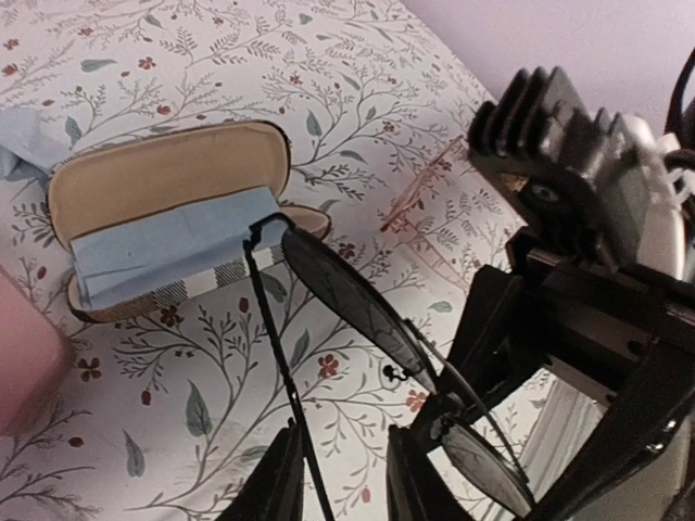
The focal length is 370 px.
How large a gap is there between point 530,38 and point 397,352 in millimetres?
616

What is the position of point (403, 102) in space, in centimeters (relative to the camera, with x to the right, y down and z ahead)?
(6.9, -17.7, 40.2)

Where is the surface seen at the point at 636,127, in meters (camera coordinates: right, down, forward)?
(0.064, -0.028, 0.060)

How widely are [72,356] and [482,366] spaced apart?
0.674 ft

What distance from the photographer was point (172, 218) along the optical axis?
20.4cm

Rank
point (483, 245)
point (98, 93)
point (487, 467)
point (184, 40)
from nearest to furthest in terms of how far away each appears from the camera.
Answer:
point (487, 467)
point (98, 93)
point (184, 40)
point (483, 245)

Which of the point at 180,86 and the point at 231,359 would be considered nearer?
the point at 231,359

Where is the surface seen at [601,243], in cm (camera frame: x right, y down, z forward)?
(5.9, -0.3, 7.1)

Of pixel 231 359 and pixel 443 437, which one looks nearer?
pixel 443 437

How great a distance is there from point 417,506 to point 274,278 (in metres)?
0.192

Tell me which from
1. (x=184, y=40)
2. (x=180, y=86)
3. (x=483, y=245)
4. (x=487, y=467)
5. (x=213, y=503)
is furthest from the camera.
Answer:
(x=483, y=245)

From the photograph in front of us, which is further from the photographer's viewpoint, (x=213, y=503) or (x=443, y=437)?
(x=213, y=503)

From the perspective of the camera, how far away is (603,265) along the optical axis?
0.256ft

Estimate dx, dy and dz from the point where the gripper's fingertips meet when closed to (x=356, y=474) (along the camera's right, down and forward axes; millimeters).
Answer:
(8, 89, 116)

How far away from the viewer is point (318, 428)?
0.213 m

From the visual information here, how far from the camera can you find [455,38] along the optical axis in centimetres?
57.0

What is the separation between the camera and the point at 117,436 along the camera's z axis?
15.7 cm

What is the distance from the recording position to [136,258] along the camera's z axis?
0.614 feet

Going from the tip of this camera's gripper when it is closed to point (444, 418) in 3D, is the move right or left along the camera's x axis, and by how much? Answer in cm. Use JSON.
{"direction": "right", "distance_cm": 3.5}

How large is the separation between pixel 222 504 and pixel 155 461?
4.4 centimetres

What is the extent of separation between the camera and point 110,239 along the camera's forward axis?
0.179 m

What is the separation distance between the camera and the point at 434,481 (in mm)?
65

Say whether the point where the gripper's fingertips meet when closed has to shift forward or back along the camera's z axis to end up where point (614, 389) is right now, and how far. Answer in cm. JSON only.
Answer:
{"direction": "forward", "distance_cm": 1.9}

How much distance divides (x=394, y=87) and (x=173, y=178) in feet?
0.984

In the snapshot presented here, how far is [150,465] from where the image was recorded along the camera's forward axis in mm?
159

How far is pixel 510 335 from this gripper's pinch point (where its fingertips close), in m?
0.079

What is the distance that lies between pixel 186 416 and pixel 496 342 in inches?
6.46
